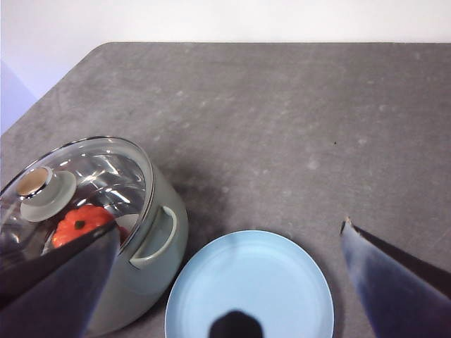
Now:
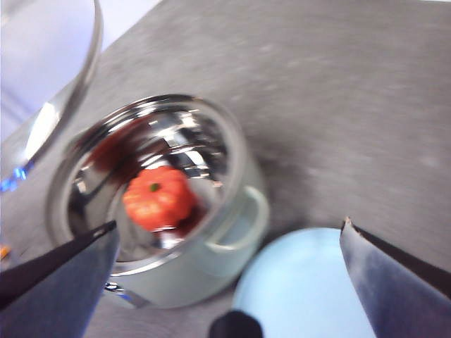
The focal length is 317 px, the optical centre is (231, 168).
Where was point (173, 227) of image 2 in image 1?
hidden
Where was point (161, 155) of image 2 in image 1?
[87, 197]
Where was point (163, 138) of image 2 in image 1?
[86, 183]
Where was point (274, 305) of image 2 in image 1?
[202, 309]
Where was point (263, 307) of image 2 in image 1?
[193, 313]
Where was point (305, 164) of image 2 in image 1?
[218, 185]
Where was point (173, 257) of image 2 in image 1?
hidden
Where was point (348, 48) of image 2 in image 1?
[244, 86]
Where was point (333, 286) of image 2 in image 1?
[249, 280]
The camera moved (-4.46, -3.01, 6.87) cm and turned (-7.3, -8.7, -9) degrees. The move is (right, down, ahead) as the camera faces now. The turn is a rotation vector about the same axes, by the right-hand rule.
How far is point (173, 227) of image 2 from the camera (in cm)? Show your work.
Match in image 1: hidden, so can't triangulate
Depth ~ 37.6 cm
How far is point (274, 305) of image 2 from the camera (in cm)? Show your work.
Match in image 1: (202, 309)
Lens distortion: small
With the camera's turn undone = (202, 309) rotated by (7.3, 8.7, 9) degrees = (233, 260)
Shift in y = 260 - 305 = -45 px
Pixels from centre = 260 - 168 = 92 px
Depth = (focal length * move down - pixels from centre * move ahead) / shift = (317 * (-3.01) - 92 * 6.87) / (-45) = (-954.17 - 632.04) / (-45) = -1586.21 / (-45) = 35.2 cm
